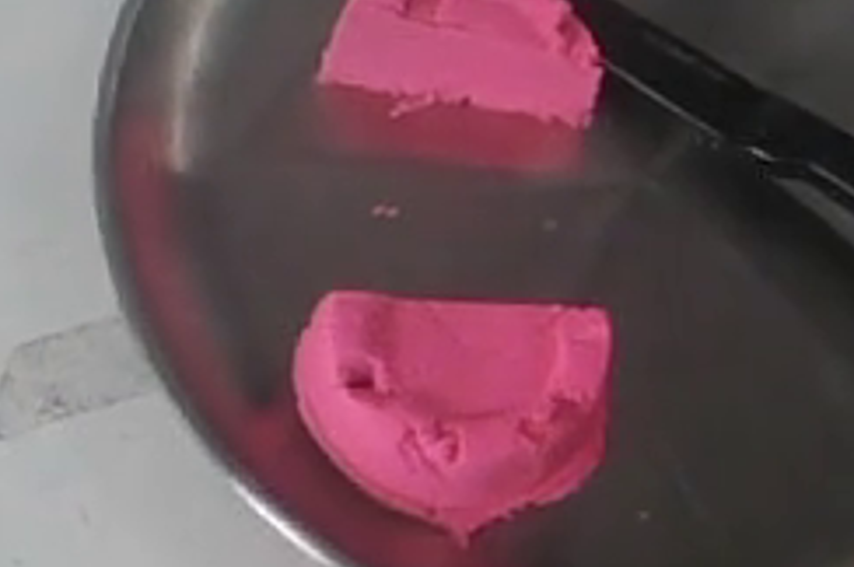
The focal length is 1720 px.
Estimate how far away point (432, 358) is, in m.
0.37
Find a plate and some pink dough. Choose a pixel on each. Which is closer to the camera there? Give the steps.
Plate: at (838, 449), depth ~ 41.0 cm
Pink dough: at (456, 407), depth ~ 36.7 cm
Depths: 36.7 < 41.0
Answer: pink dough
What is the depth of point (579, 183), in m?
0.43
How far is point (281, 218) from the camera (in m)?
0.41
